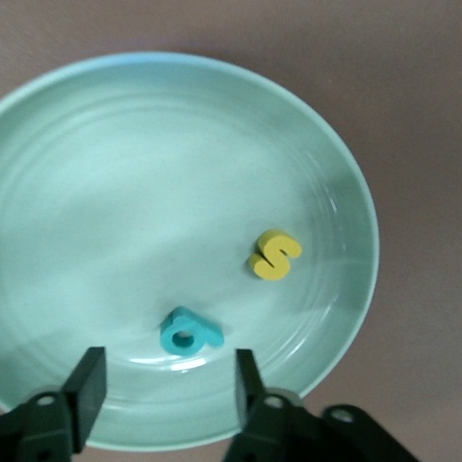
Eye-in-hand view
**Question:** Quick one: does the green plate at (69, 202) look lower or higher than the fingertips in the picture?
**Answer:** higher

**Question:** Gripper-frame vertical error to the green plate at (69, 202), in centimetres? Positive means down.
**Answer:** -7.2

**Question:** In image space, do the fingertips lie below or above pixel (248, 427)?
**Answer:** above

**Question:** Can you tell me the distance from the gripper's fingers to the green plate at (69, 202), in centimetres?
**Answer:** 8.6

